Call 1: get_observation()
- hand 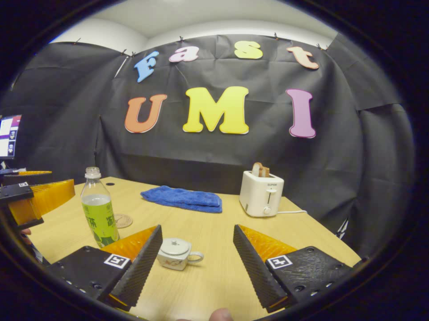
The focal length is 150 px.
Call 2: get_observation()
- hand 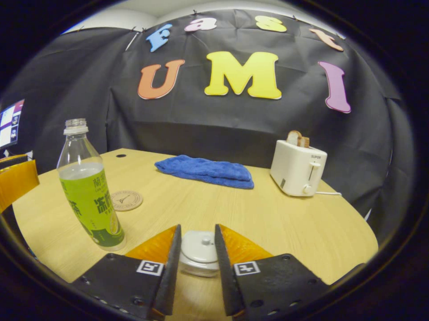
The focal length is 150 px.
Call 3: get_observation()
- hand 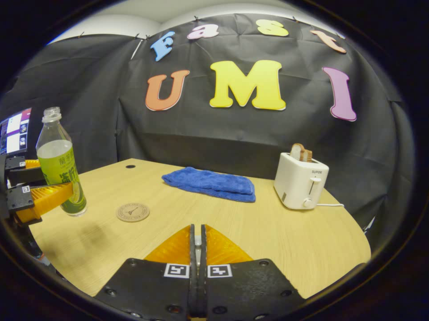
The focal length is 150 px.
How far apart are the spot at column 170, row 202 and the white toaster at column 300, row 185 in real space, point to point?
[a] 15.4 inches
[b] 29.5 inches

a

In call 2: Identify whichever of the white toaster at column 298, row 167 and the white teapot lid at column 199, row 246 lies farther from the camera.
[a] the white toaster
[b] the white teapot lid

a

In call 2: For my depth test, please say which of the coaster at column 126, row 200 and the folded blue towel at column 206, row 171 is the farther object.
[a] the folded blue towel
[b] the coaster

a

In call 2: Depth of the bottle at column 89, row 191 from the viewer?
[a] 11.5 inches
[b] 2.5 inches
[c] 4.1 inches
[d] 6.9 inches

c

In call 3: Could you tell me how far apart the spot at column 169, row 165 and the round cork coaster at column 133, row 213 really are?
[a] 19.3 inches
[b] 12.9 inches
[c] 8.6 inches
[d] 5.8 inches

a

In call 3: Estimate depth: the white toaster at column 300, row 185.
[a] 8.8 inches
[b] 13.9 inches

b

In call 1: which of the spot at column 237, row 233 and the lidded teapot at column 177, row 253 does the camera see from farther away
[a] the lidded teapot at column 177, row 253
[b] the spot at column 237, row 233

a

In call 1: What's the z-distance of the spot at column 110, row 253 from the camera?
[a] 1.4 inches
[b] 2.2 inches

b

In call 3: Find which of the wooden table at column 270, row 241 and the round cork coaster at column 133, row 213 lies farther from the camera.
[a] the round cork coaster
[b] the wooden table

a

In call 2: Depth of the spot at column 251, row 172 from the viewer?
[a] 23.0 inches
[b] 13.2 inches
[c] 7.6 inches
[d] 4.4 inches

a

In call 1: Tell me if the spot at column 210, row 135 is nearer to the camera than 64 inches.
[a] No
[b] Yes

b

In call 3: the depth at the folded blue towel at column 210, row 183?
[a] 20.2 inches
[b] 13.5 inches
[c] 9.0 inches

a

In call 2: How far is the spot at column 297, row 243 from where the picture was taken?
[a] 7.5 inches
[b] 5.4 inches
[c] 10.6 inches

a

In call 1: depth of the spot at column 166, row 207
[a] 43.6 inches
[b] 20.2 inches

b

